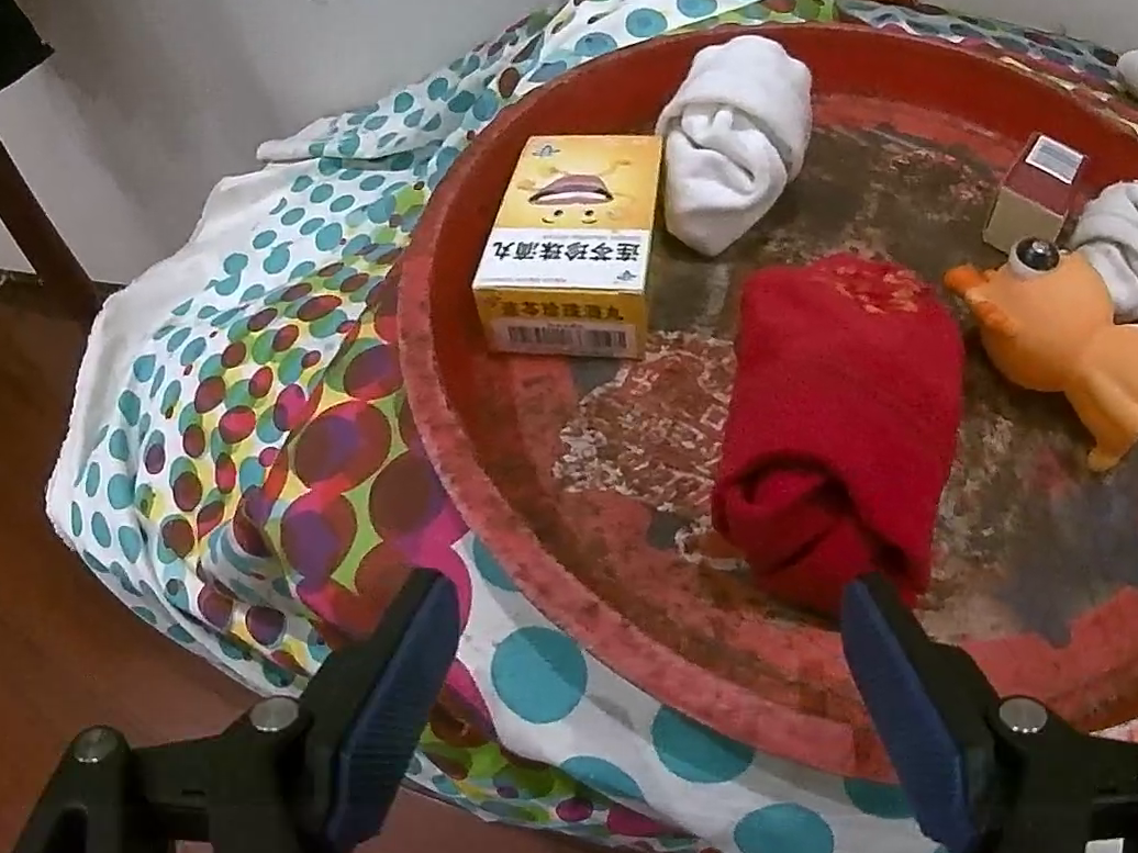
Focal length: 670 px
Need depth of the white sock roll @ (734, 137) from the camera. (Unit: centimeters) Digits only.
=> 21
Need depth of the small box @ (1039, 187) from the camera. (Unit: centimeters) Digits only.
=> 22
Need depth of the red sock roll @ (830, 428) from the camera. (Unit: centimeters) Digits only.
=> 13
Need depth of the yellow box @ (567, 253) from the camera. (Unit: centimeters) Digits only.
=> 19
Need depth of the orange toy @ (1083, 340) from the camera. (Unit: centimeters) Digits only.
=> 16
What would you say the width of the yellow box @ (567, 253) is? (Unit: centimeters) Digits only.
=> 5
